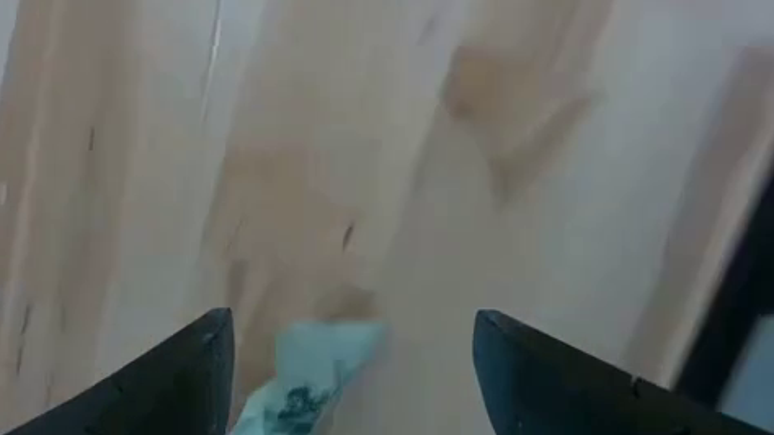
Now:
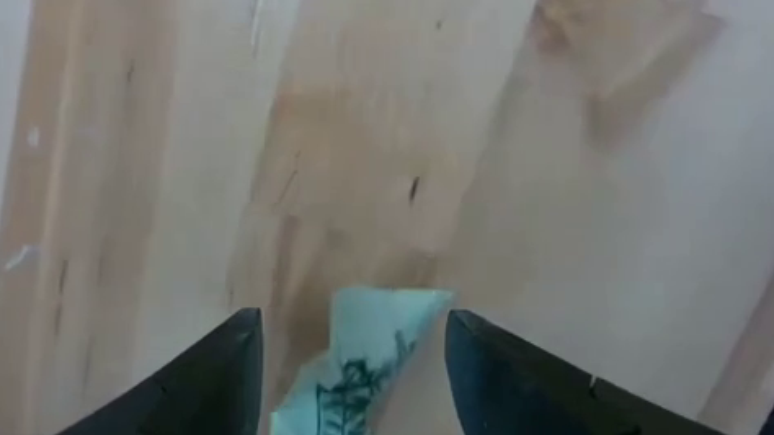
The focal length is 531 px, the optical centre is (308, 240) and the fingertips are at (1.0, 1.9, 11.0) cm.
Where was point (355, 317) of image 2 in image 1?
[298, 349]
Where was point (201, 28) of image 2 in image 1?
[158, 95]
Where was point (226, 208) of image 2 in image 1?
[180, 254]
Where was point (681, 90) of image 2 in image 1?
[568, 151]
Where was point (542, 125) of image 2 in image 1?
[454, 179]
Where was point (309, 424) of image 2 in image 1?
out of view
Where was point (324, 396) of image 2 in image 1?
[270, 423]
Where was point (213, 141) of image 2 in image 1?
[168, 194]
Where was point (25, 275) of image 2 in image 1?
out of view
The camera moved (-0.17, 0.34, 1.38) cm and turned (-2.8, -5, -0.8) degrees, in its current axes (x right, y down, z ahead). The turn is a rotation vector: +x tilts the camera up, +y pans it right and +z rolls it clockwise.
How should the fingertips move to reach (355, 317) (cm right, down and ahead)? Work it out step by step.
Same point in image 1: (298, 349)
Lens distortion: small
Without the rotation = (298, 349) rotated by (2.8, 5, 0.8) degrees = (343, 323)
Shift in x = 343 - 355 = -12 px
Pixels from centre = 343 - 308 = 35 px
Depth = (focal length * move right - pixels from centre * move ahead) / shift = (531 * (-0.17) - 35 * 1.38) / (-12) = (-90.27 - 48.3) / (-12) = -138.57 / (-12) = 11.5 cm
Right of the camera = (x - centre x) * depth / focal length = (355 - 308) * 11.5 / 531 = 1.0 cm
Down from the camera = (y - centre y) * depth / focal length = (317 - 240) * 11.5 / 531 = 1.7 cm
Offset = (right, down, depth) - fingertips = (1.0, 1.7, 11.5) - (1.0, 1.9, 11.0) = (0.0, -0.2, 0.5) cm
Between the fingers? maybe
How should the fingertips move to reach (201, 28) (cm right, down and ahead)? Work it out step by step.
Same point in image 1: (158, 95)
Lens distortion: small
Without the rotation = (158, 95) rotated by (2.8, 5, 0.8) degrees = (207, 68)
Shift in y = 68 - 28 = 40 px
Pixels from centre = 68 - 240 = -172 px
Depth = (focal length * move down - pixels from centre * move ahead) / shift = (531 * 0.34 - (-172) * 1.38) / 40 = (180.54 - (-237.36)) / 40 = 417.9 / 40 = 10.4 cm
Right of the camera = (x - centre x) * depth / focal length = (201 - 308) * 10.4 / 531 = -2.1 cm
Down from the camera = (y - centre y) * depth / focal length = (28 - 240) * 10.4 / 531 = -4.2 cm
Offset = (right, down, depth) - fingertips = (-2.1, -4.2, 10.4) - (1.0, 1.9, 11.0) = (-3.1, -6.1, -0.6) cm
Between the fingers? no
